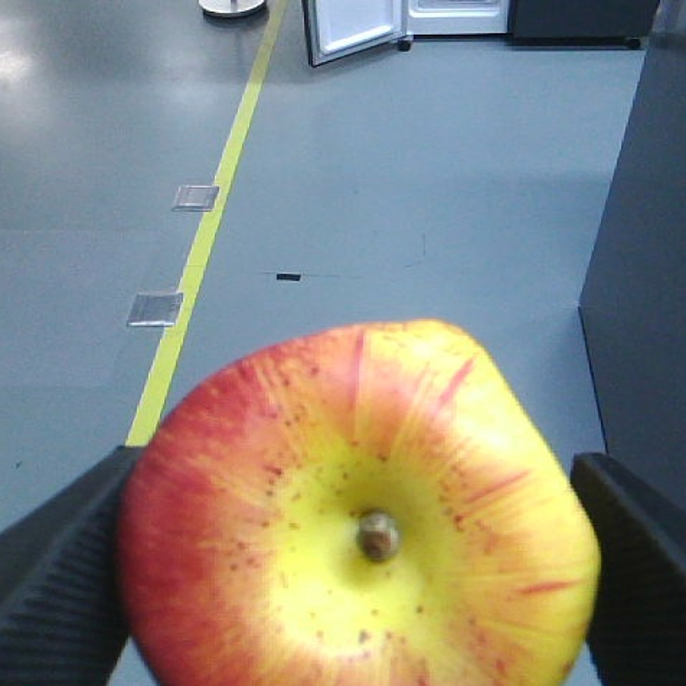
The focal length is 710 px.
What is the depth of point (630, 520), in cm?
10.0
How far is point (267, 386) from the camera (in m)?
0.106
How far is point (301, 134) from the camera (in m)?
2.222
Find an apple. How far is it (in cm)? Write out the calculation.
Location: (353, 518)
Edges: (121, 505), (578, 505)
Apparent span = 578 − 121 = 457 px
Actual span ≈ 6.5 cm
Distance from the camera = focal length × actual span / apparent span = 710 × 6.5 / 457 = 10.1 cm
